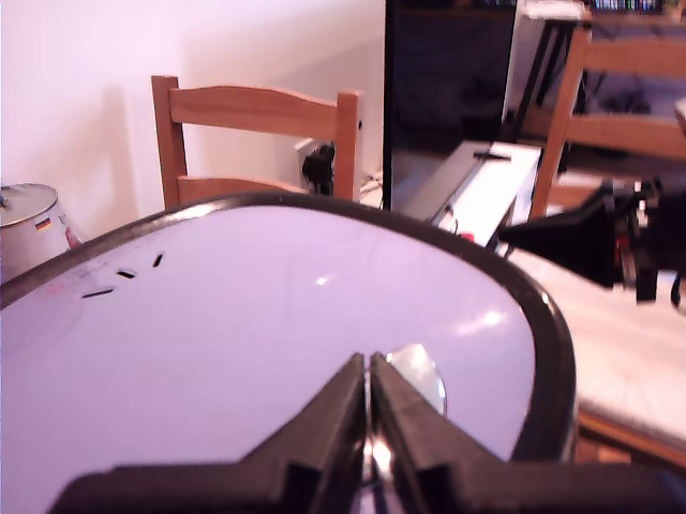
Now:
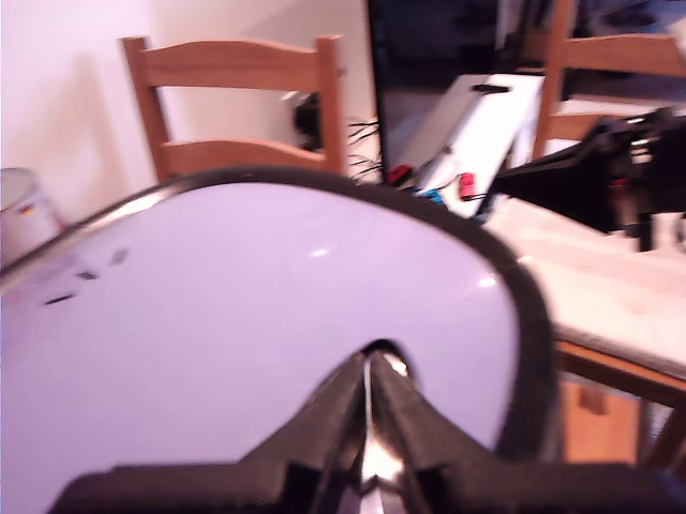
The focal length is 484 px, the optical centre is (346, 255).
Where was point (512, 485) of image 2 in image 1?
on the gripper
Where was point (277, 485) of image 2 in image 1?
on the gripper
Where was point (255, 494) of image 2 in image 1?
on the gripper
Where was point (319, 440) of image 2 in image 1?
on the gripper
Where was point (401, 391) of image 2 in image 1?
on the gripper
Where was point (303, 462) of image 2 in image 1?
on the gripper
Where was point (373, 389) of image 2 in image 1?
on the gripper
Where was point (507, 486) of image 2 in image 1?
on the gripper
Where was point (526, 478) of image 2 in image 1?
on the gripper
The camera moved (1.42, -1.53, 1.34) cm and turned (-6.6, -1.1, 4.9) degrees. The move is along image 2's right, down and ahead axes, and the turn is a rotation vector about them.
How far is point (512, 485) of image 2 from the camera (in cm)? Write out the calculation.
In image 1: it moves with the camera, so can't triangulate
Depth by eye ~ 5.3 cm
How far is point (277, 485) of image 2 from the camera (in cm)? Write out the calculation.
In image 1: it moves with the camera, so can't triangulate
Depth by eye ~ 5.5 cm
